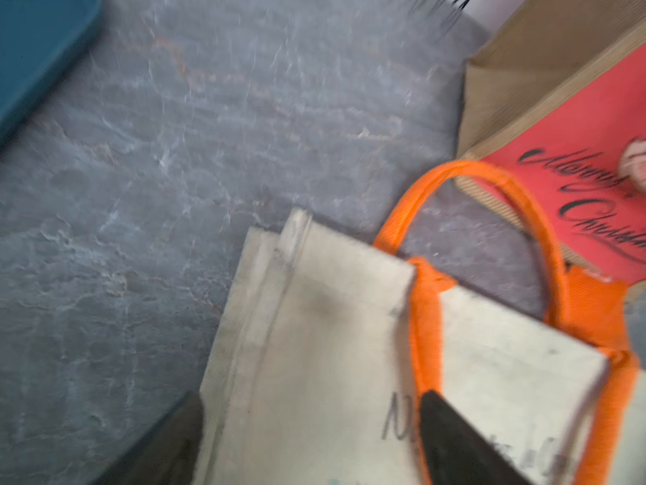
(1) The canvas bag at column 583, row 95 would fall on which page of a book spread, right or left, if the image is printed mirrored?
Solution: Left.
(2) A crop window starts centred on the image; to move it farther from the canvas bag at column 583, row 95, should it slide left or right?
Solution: Left.
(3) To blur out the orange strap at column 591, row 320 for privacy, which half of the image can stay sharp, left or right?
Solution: Left.
